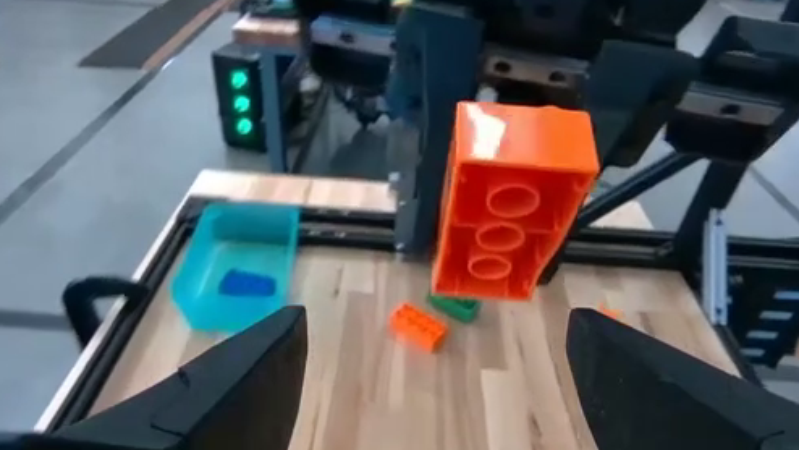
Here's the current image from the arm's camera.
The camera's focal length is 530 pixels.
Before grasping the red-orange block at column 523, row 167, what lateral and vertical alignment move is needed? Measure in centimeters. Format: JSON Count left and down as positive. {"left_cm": -1.6, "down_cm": -3.3}
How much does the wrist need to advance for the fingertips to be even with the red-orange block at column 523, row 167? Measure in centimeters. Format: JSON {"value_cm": 1.3}
